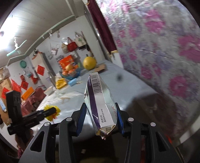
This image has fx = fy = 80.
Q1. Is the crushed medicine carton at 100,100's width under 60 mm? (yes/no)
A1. Yes.

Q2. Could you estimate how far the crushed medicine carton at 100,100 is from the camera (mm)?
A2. About 109 mm.

